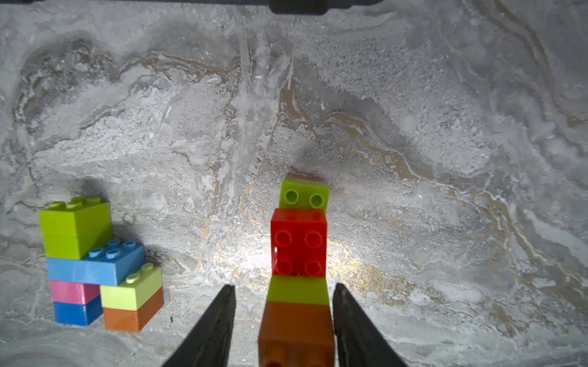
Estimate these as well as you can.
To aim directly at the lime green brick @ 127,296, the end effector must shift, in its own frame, down.
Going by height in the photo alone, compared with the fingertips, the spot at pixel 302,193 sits higher.
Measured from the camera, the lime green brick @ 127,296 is 167mm away.
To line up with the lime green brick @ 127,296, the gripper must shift left.
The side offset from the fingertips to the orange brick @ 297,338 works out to 4mm right.
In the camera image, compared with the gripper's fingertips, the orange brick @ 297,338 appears lower.
